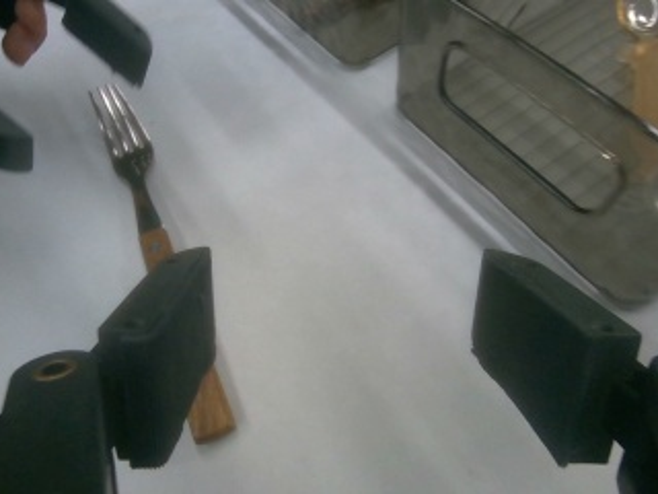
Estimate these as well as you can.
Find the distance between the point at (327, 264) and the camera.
approximately 20 centimeters
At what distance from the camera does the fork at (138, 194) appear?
approximately 22 centimeters
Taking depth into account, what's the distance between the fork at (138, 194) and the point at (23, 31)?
approximately 9 centimeters
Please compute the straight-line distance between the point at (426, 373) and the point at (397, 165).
approximately 10 centimeters
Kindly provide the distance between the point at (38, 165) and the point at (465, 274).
approximately 24 centimeters
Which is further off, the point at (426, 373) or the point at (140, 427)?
the point at (426, 373)
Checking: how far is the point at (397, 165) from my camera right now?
approximately 23 centimeters
